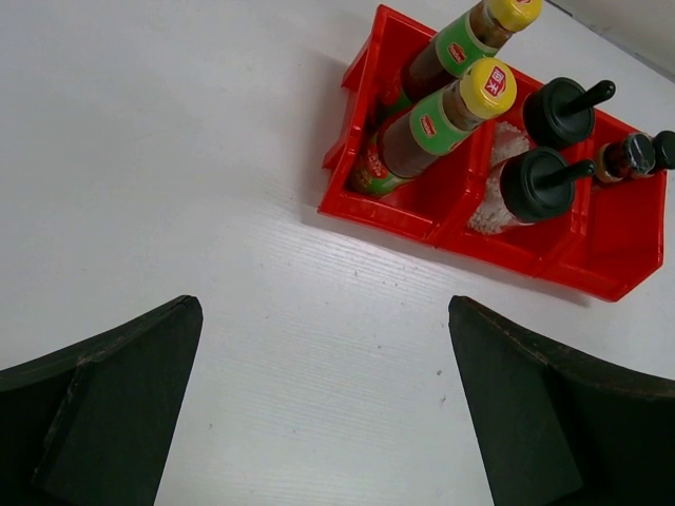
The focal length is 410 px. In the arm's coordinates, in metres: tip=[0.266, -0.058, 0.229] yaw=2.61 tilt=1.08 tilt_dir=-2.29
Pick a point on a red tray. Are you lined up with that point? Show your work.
Red tray: pixel (565, 255)
Spot straight below the gripper: (250, 317)
Gap right in the picture ≈ 0.301 m
Gap up in the picture ≈ 0.059 m
Picture right, in the arm's axes = (cos(yaw), sin(yaw)) = (cos(2.61), sin(2.61)) = (-0.862, 0.507)
Picture up, in the arm's axes = (-sin(yaw), cos(yaw)) = (-0.507, -0.862)
Move = gap right * picture right + gap up * picture up = 0.301 * (-0.862, 0.507) + 0.059 * (-0.507, -0.862) = (-0.289, 0.102) m
New position = tip + move = (0.266, -0.058) + (-0.289, 0.102) = (-0.023, 0.044) m
Distance to move = sqrt((-0.289)^2 + 0.102^2) = 0.306 m
Lined up (within 0.02 m)? 0.306 >= 0.02, so no
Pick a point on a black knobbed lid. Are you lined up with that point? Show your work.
Black knobbed lid: pixel (538, 178)
Spot straight below the gripper: (250, 317)
Gap right in the picture ≈ 0.222 m
Gap up in the picture ≈ 0.112 m
Picture right, in the arm's axes = (cos(yaw), sin(yaw)) = (cos(2.61), sin(2.61)) = (-0.862, 0.507)
Picture up, in the arm's axes = (-sin(yaw), cos(yaw)) = (-0.507, -0.862)
Move = gap right * picture right + gap up * picture up = 0.222 * (-0.862, 0.507) + 0.112 * (-0.507, -0.862) = (-0.248, 0.016) m
New position = tip + move = (0.266, -0.058) + (-0.248, 0.016) = (0.018, -0.042) m
Distance to move = sqrt((-0.248)^2 + 0.016^2) = 0.249 m
Lined up (within 0.02 m)? 0.249 >= 0.02, so no
